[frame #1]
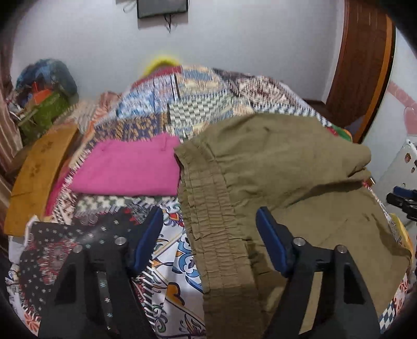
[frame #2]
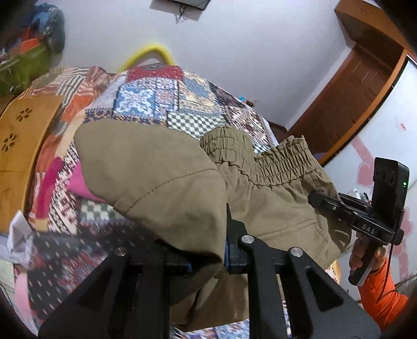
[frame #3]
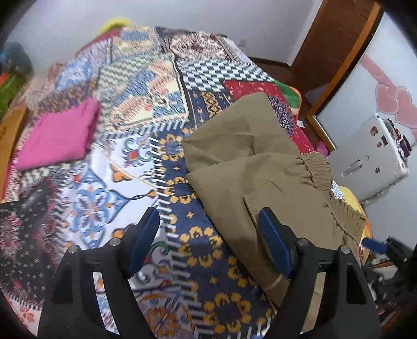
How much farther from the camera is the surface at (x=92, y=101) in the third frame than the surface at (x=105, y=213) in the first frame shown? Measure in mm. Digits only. 52
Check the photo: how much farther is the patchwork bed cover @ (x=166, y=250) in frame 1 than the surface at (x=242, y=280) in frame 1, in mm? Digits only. 67
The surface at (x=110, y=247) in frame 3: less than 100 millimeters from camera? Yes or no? Yes.
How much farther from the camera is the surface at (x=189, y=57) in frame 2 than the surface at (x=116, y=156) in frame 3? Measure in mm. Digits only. 956
